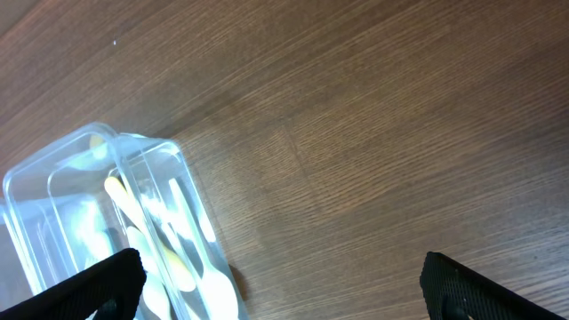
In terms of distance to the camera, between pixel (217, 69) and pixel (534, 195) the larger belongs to pixel (217, 69).
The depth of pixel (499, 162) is 239mm.
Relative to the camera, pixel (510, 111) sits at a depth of 235mm.
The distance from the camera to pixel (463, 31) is 240mm.
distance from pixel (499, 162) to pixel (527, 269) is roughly 93mm
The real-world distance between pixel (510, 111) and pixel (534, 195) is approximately 71mm.
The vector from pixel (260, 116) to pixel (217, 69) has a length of 67mm.
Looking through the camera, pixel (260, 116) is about 288mm away.
